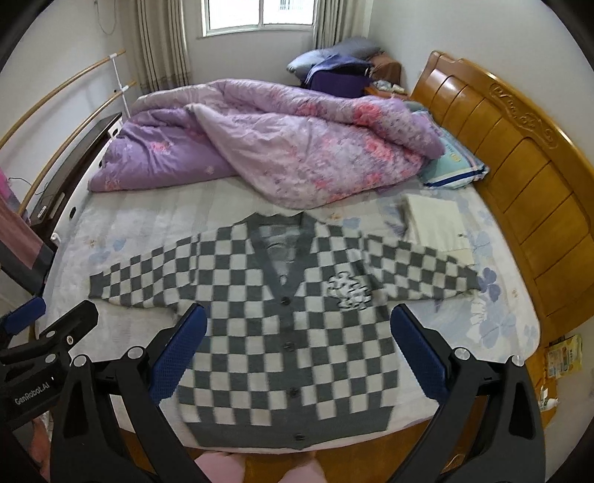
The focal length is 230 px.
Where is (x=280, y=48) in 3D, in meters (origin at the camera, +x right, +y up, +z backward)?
(-0.200, 2.510, -2.147)

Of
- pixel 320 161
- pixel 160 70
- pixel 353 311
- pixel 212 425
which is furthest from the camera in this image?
pixel 160 70

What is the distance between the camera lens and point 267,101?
101.2 centimetres

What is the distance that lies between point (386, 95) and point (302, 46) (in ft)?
5.046

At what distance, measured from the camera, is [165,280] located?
59.7 cm

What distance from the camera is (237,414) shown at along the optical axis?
42.0cm

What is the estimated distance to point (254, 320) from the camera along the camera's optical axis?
556 mm

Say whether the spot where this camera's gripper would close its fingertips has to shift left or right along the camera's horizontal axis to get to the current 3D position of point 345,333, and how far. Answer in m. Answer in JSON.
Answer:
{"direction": "right", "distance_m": 0.127}

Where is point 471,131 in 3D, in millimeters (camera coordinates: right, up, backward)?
(977, 628, -882)

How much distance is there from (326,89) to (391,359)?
2092 mm

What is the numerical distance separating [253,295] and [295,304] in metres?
0.116

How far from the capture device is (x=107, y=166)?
2.548ft

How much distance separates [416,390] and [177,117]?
1451mm

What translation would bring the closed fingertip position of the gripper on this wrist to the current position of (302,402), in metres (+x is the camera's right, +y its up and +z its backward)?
(0.014, -0.337, -0.317)

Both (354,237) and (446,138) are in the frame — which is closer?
(354,237)

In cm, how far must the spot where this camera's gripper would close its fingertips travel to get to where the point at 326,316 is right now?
47.8

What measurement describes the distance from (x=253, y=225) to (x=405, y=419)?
0.742m

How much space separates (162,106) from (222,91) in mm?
373

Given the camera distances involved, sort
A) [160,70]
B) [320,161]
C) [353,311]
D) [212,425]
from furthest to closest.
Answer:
1. [160,70]
2. [320,161]
3. [353,311]
4. [212,425]

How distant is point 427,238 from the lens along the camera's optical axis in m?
0.702

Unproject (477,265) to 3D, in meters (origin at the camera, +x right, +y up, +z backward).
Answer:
(0.705, -0.084, -0.681)

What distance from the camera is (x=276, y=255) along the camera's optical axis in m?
0.679

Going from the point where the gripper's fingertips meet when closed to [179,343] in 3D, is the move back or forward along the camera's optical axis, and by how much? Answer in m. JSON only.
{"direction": "back", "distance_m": 0.040}

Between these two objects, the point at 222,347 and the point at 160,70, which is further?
the point at 160,70

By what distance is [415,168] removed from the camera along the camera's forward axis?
2.703 feet

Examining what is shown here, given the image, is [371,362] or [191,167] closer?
[371,362]

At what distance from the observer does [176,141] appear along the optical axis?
0.871 meters
